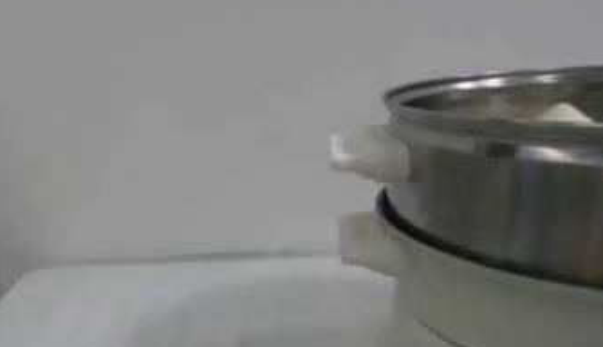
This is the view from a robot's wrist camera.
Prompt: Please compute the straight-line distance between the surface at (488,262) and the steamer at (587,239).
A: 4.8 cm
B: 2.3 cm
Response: A

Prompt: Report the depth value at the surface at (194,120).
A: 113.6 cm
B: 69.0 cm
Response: B

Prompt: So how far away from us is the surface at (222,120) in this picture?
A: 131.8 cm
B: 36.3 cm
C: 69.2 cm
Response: C

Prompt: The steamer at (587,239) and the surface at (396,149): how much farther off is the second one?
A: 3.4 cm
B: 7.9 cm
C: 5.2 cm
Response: B

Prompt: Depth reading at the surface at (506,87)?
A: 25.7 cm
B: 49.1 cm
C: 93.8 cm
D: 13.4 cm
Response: B

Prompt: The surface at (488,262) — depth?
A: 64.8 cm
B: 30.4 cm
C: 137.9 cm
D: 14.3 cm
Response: B

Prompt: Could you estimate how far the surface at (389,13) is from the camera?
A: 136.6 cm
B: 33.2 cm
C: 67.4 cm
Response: C

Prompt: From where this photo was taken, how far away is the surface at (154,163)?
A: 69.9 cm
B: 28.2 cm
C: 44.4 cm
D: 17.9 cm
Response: A

